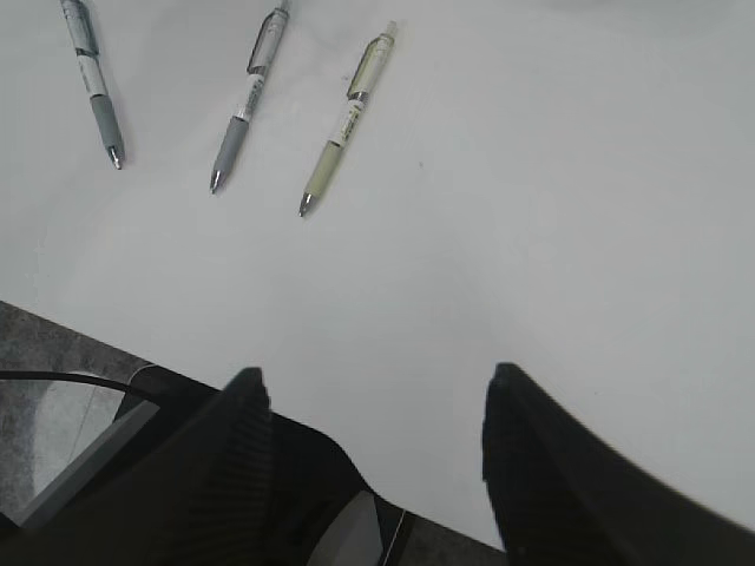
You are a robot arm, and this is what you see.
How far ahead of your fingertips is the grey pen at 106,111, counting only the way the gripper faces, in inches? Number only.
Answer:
12.9
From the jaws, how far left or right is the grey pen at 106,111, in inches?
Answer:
left by 7.3
